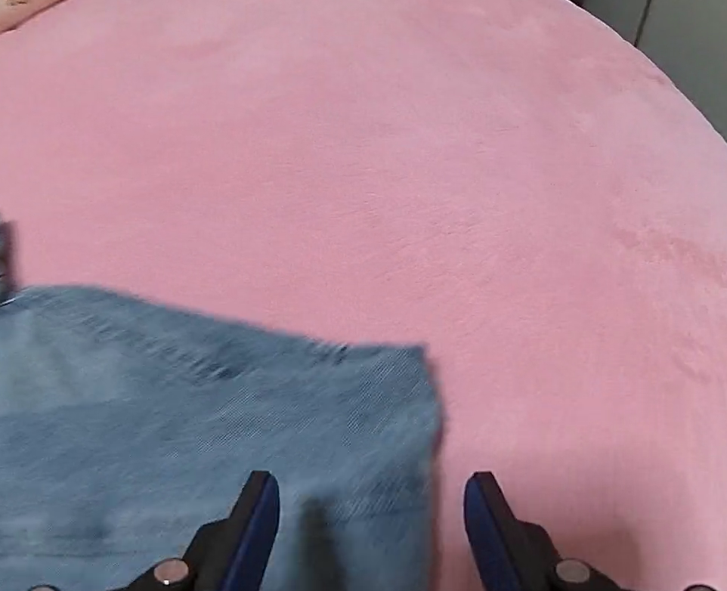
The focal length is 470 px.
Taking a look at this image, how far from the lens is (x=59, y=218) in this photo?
0.858ft

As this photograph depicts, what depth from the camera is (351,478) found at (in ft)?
0.48

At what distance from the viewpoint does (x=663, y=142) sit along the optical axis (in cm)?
27.3

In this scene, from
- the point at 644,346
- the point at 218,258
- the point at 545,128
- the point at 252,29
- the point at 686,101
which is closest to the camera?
the point at 644,346

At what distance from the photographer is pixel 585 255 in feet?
0.69

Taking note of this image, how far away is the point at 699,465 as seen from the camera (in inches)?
5.62

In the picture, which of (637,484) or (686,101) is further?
(686,101)

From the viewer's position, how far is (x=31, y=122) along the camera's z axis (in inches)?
14.19

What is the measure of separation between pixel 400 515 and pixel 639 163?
0.26 m

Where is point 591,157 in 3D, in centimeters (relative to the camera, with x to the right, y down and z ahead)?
(14.0, -9.1, 25.7)

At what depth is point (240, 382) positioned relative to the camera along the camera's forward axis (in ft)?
0.60

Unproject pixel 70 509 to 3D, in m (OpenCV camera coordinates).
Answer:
(-0.123, 0.084, 0.150)

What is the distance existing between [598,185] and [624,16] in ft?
4.32

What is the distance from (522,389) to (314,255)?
0.373 ft

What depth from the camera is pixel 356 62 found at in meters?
0.33

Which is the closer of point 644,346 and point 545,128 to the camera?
point 644,346

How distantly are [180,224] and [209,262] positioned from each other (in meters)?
0.04
